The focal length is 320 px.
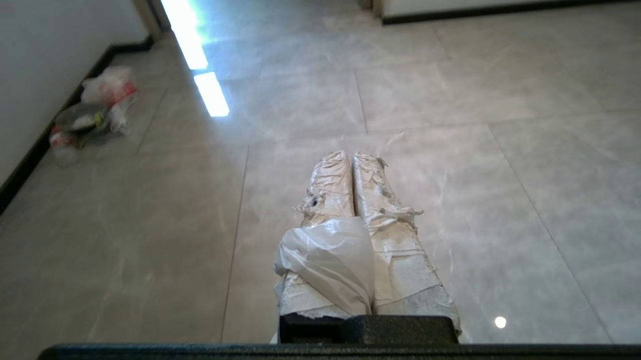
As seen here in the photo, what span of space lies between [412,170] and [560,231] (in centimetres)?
41.0

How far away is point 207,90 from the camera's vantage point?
137.7 cm

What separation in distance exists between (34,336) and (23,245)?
1.026 feet

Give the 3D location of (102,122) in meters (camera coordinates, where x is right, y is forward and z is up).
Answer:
(-0.782, 1.155, 0.215)

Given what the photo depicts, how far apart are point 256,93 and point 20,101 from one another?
81.6 cm

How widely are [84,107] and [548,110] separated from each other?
1.70 metres

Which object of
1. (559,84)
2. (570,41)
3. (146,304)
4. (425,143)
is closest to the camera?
(146,304)

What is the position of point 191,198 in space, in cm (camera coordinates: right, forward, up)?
(-39.6, 99.2, -5.0)

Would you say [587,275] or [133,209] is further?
[133,209]

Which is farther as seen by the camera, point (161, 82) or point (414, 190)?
point (161, 82)

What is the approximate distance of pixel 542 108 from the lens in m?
1.13

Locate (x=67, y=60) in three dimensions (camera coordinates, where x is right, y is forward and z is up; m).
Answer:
(-1.062, 1.348, 0.512)

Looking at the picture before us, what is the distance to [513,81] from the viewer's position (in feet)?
4.09

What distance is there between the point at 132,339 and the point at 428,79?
1283 millimetres

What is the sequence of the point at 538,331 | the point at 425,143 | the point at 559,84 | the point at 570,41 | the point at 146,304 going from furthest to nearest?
1. the point at 570,41
2. the point at 559,84
3. the point at 425,143
4. the point at 146,304
5. the point at 538,331

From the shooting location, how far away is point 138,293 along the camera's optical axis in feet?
2.65

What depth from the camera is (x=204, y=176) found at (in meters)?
1.05

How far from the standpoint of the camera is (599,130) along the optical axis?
104.4 cm

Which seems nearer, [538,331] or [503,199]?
[538,331]

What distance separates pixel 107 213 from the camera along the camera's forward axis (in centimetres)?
98.4

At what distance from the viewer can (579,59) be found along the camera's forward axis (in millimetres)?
1310

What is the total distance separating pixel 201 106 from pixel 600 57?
164.3 centimetres

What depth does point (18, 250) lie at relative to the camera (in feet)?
3.02
